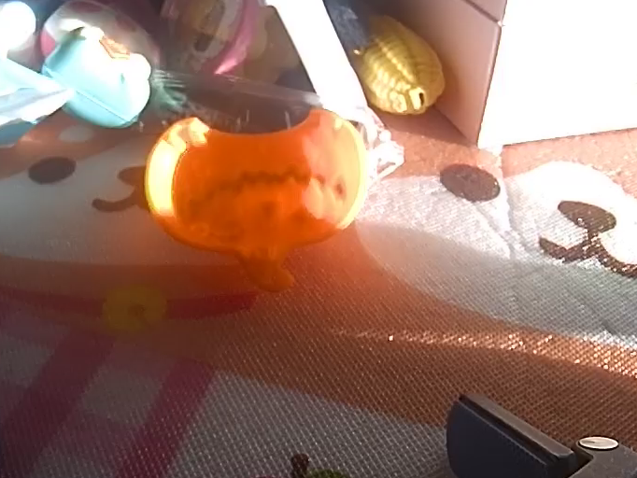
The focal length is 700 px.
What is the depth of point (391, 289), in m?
0.19
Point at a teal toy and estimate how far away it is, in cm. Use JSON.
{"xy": [99, 66], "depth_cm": 22.7}
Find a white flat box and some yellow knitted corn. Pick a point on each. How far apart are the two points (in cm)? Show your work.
White flat box: at (304, 20), depth: about 21.8 cm
Yellow knitted corn: at (403, 66), depth: about 24.7 cm
Gap across the image: about 4.1 cm
Depth gap = 24.7 - 21.8 = 2.9 cm
Straight-line distance = sqrt(gap across the image^2 + depth gap^2) = sqrt(4.1^2 + 2.9^2) = 5.0 cm
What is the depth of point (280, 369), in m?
0.17
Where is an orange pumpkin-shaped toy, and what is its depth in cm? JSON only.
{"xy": [258, 188], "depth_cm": 18.8}
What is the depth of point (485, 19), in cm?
22.5
